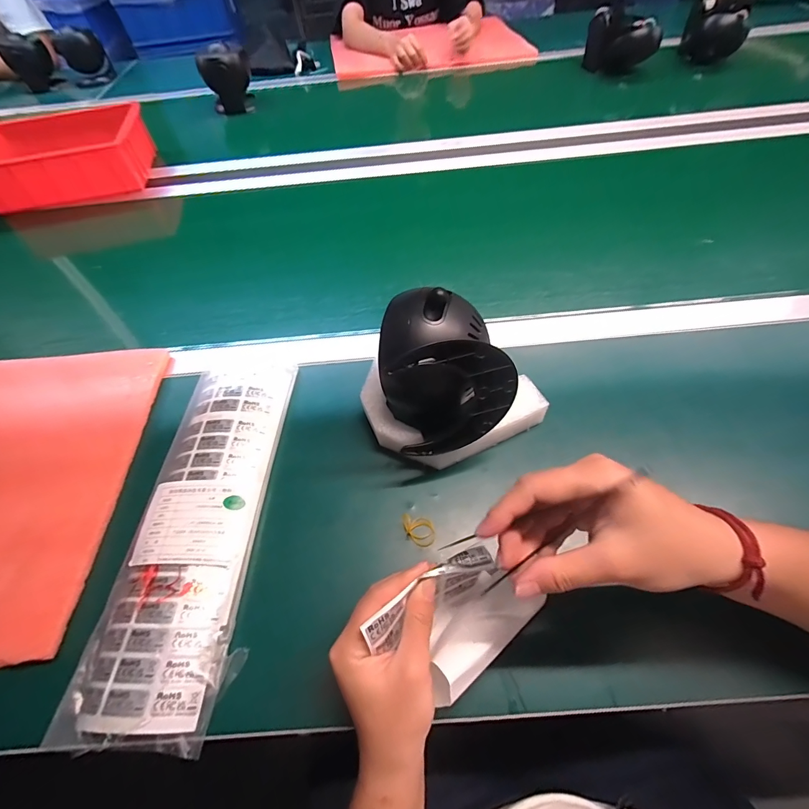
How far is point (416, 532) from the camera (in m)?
0.345
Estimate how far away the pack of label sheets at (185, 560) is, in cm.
36.1
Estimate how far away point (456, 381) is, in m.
0.285
